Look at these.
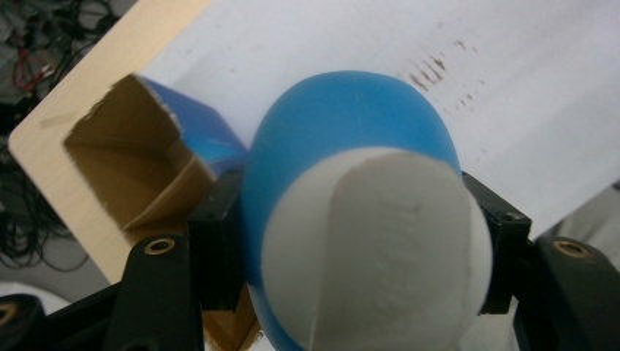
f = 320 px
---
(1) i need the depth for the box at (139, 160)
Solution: Approx. 37.6 cm
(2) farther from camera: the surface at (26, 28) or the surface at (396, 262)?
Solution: The surface at (26, 28)
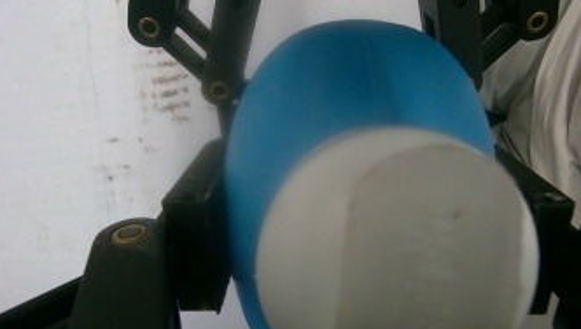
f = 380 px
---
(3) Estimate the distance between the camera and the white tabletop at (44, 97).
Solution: Approx. 31.5 cm
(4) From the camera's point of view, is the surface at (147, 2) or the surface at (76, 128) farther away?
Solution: The surface at (76, 128)
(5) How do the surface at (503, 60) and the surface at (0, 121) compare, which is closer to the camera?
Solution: The surface at (0, 121)
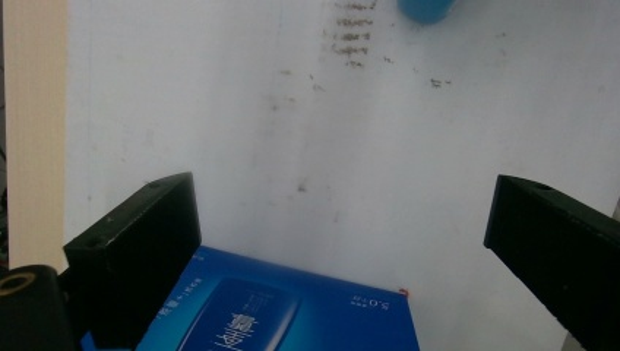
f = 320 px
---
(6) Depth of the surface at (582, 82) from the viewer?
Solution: Approx. 24.3 cm
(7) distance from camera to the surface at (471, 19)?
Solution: Approx. 24.6 cm
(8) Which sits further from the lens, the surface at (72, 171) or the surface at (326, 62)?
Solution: The surface at (72, 171)
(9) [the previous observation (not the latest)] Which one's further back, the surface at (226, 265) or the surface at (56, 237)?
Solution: The surface at (56, 237)
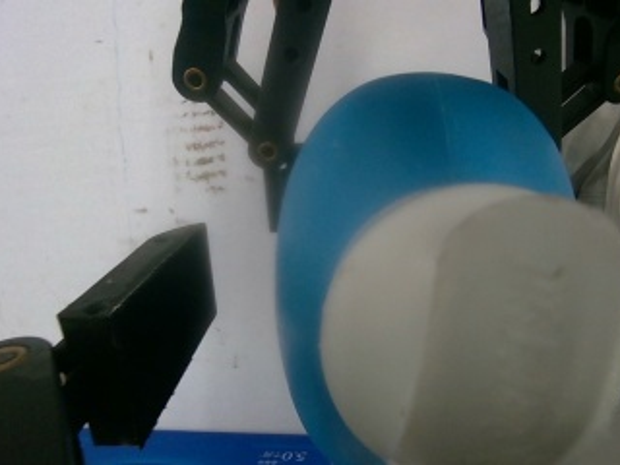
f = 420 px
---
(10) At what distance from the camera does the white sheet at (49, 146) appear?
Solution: Approx. 32.7 cm
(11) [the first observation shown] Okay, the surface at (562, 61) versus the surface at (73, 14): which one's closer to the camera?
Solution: The surface at (562, 61)
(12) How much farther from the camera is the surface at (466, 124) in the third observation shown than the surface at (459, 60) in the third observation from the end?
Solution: 16.5 cm
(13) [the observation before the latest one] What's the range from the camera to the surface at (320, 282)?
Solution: Approx. 28.3 cm
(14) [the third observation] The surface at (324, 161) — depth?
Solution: Approx. 28.2 cm
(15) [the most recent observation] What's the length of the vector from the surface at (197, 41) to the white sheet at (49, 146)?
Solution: Approx. 30.8 cm
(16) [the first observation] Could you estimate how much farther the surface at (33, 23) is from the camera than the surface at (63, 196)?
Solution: Approx. 73.7 cm
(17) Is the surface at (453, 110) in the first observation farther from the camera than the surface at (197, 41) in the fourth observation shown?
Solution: Yes
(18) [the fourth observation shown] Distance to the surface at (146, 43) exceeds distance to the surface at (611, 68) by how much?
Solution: Approx. 23.7 cm
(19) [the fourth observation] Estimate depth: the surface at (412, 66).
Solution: Approx. 29.1 cm
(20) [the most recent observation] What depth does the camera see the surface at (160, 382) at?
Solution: Approx. 9.6 cm
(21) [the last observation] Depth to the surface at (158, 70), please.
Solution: Approx. 31.1 cm
